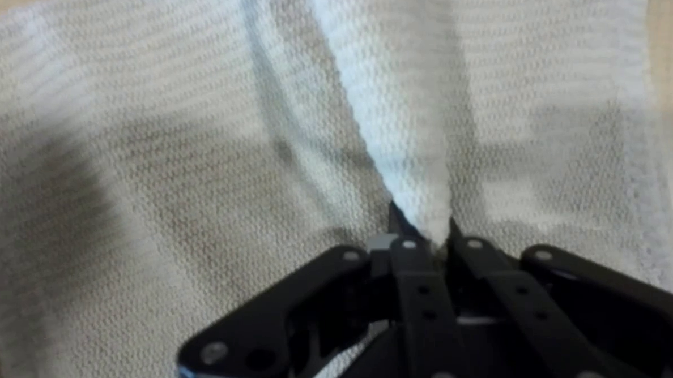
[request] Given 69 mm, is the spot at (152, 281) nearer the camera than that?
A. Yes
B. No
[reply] B. No
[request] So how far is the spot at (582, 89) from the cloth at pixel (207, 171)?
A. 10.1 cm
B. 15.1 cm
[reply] B. 15.1 cm
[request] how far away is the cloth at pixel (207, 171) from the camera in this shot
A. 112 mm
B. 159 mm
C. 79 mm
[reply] B. 159 mm
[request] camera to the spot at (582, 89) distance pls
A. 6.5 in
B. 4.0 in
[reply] A. 6.5 in
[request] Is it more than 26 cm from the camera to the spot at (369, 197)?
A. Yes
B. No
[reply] B. No
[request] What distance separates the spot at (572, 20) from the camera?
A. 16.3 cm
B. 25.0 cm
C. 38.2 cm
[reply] A. 16.3 cm
